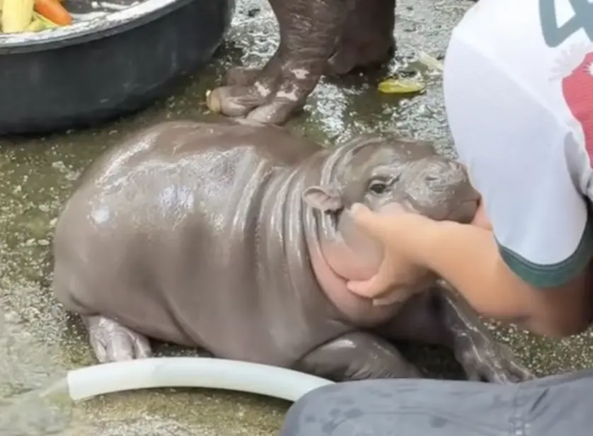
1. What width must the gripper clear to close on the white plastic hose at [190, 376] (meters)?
0.04 metres
